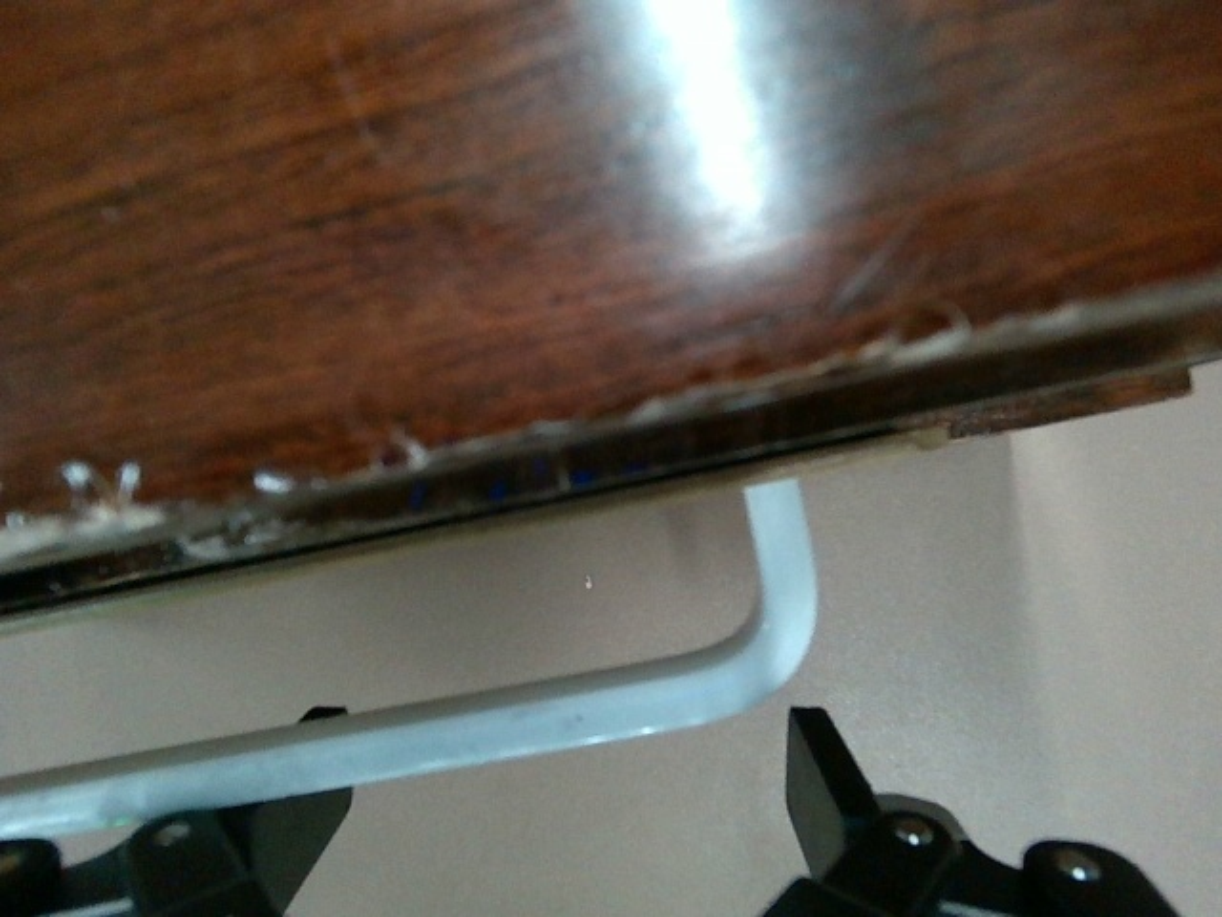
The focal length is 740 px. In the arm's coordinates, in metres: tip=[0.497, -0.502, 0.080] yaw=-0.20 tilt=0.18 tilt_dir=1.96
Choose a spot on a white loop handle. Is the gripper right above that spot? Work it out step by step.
White loop handle: pixel (575, 713)
Going straight down, the gripper lands at: (614, 663)
Error right in the picture ≈ 0.012 m, ignoring height (the point only appears left of the landing spot because of the viewpoint)
Error up in the picture ≈ 0.024 m, ignoring height (the point only appears below the landing spot because of the viewpoint)
Picture right, in the arm's axes = (cos(yaw), sin(yaw)) = (cos(-0.20), sin(-0.20)) = (0.980, -0.199)
Picture up, in the arm's axes = (-sin(yaw), cos(yaw)) = (0.199, 0.980)
Move = error right × picture right + error up × picture up = 0.012 × (0.980, -0.199) + 0.024 × (0.199, 0.980) = (0.017, 0.021) m
Goal = tip + move = (0.497, -0.502) + (0.017, 0.021) = (0.514, -0.481) m
Length of the move = √(0.017² + 0.021²) = 0.027 m
Lined up (within 0.02 m)? 0.027 ≥ 0.02, so no
